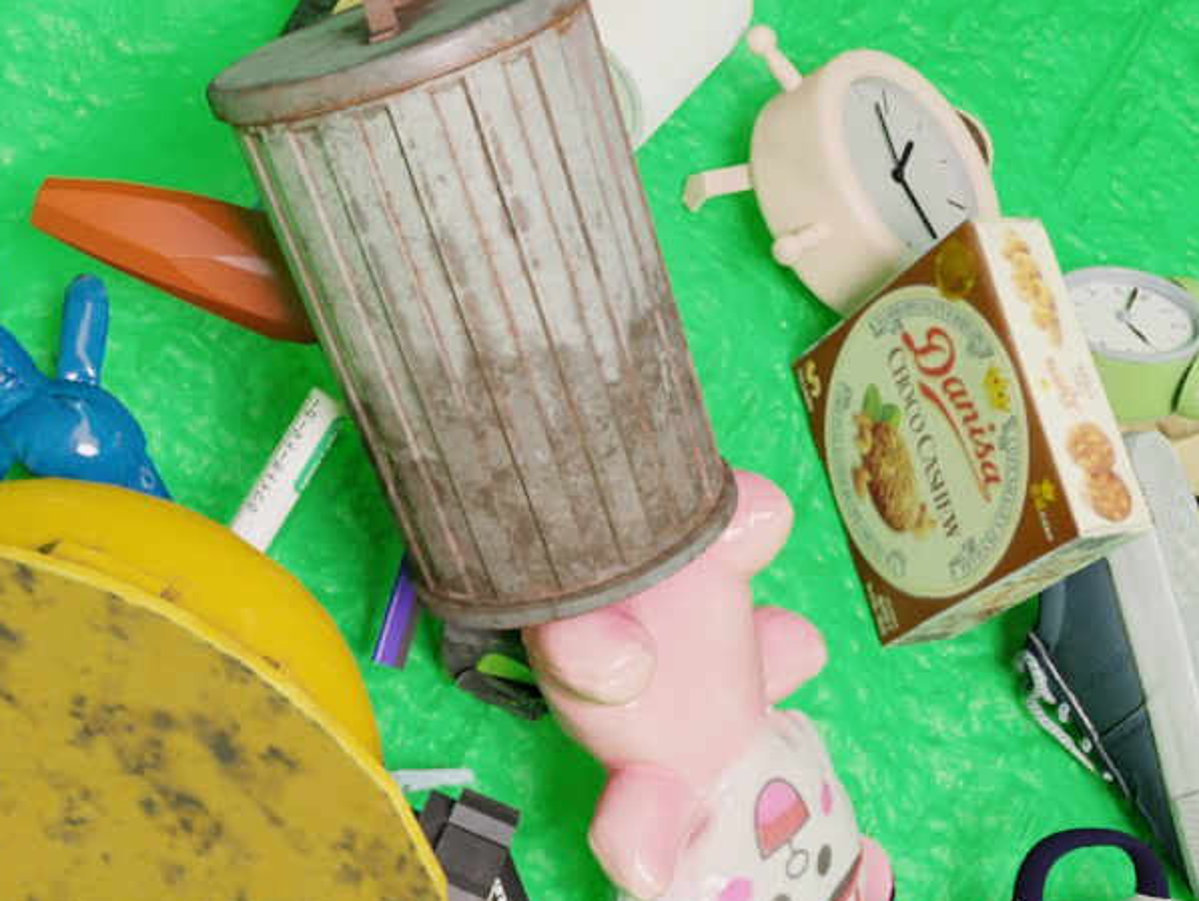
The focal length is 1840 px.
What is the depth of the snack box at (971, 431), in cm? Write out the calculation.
Endpoints: (903, 270), (1028, 599)
Real size ~ 15.2 cm
Apparent size = sqrt((1028 - 903)**2 + (599 - 270)**2) = 352 px
Depth = focal length * real size / apparent size = 1840 * 15.2 / 352 = 79.5 cm
